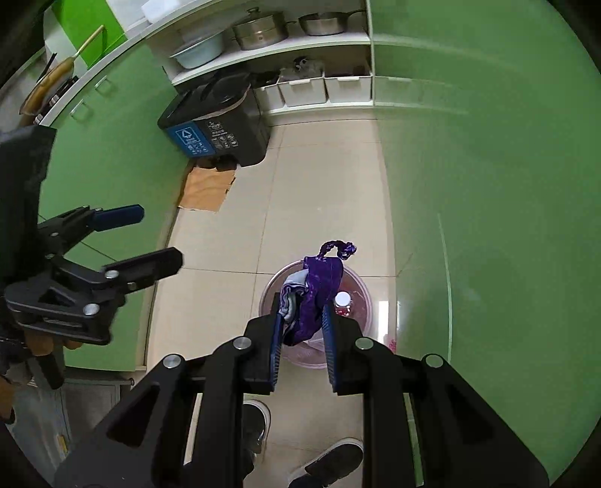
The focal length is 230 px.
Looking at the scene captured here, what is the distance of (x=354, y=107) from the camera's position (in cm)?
92.7

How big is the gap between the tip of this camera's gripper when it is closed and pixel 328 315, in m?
0.032

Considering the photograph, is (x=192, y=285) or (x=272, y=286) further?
(x=192, y=285)

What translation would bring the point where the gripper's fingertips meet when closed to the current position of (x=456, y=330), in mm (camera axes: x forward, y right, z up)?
(80, 179, -64)

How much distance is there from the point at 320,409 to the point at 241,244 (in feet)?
2.058

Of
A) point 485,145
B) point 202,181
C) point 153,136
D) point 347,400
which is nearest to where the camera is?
point 485,145

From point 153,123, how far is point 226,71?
1.319ft

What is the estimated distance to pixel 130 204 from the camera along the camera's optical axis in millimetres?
692

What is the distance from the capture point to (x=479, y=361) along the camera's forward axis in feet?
0.472

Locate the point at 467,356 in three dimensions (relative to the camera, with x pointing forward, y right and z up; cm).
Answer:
(17.1, 17.2, -11.7)

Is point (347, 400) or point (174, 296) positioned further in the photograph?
point (174, 296)

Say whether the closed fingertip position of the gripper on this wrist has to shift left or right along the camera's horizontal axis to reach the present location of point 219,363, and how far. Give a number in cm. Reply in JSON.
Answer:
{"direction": "left", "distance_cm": 2.8}

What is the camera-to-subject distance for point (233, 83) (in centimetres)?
71.3

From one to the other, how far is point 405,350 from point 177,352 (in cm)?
77.5

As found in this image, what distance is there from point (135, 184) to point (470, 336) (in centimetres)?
101.7

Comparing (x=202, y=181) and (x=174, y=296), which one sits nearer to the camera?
(x=174, y=296)

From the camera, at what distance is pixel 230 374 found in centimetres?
6.1

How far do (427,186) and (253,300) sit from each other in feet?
2.024

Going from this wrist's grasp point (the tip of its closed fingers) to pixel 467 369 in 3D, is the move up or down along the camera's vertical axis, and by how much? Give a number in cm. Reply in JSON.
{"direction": "down", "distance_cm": 9.2}

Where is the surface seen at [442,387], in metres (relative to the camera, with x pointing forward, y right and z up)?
(0.051, 0.043, -0.044)

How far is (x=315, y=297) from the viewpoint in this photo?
0.111m

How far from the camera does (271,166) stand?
0.966 metres

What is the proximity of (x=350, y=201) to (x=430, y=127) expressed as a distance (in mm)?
532

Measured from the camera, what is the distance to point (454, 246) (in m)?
0.236

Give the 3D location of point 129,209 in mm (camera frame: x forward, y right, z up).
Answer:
(175, -163, 32)

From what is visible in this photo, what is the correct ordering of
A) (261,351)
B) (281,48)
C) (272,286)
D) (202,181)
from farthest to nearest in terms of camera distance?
(202,181) > (281,48) > (272,286) > (261,351)

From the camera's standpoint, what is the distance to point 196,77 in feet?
2.651
